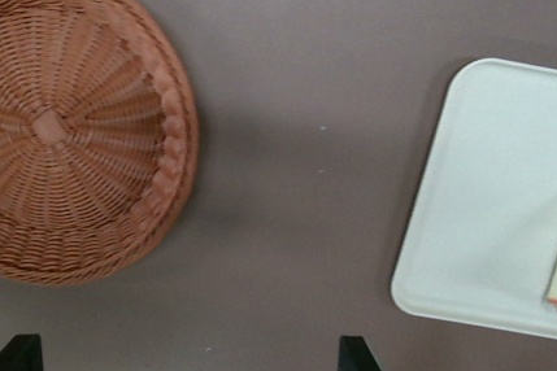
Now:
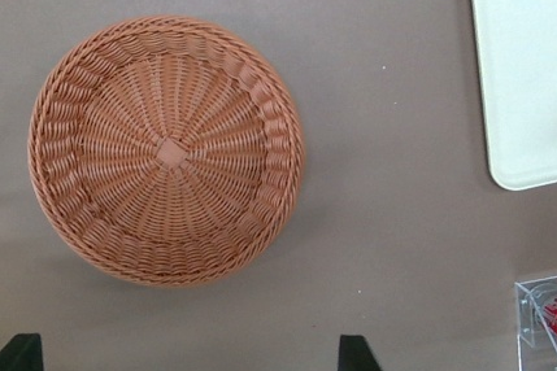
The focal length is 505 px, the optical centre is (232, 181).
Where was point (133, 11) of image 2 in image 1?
out of view
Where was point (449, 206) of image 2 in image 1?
[335, 301]
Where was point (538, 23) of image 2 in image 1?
[506, 149]
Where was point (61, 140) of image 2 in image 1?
out of view
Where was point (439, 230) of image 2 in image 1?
[315, 320]
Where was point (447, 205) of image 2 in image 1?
[333, 299]
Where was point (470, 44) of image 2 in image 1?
[426, 142]
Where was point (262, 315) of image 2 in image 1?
[97, 334]
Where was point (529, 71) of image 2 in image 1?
[475, 196]
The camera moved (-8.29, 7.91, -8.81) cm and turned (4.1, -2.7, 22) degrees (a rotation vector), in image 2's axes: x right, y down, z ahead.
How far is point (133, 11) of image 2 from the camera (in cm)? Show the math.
Same point in image 1: out of view, so can't triangulate
Estimated depth ≈ 55.6 cm
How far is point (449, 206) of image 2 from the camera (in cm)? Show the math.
Same point in image 1: (335, 301)
Lens distortion: small
With the camera's turn undone = (335, 301) rotated by (-4.1, 2.7, -22) degrees = (407, 287)
Shift in y = 287 − 206 = 81 px
Pixels from centre = 287 − 181 = 106 px
Depth = (focal length × move down − pixels from centre × move ahead) ÷ shift = (505 × 7.91 − 106 × (-8.81)) ÷ 81 = (3994.55 − (-933.86)) ÷ 81 = 4928.41 ÷ 81 = 60.8 cm
